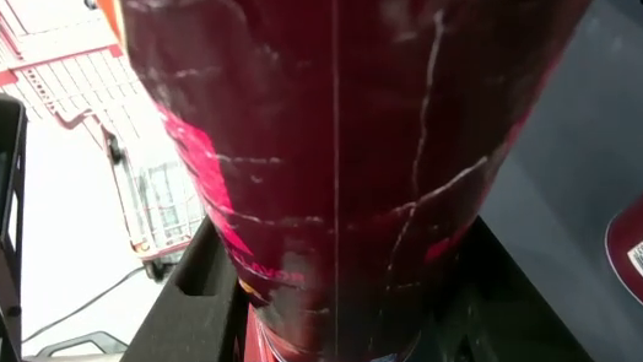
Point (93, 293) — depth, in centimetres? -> Close to 103.6 centimetres.
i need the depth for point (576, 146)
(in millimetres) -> 231 millimetres.
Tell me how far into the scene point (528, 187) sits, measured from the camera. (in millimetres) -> About 210 millimetres.
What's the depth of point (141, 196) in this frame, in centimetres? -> About 118.6 centimetres from the camera.
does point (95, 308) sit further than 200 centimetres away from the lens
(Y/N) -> N
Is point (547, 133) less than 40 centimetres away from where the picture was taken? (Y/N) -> Y
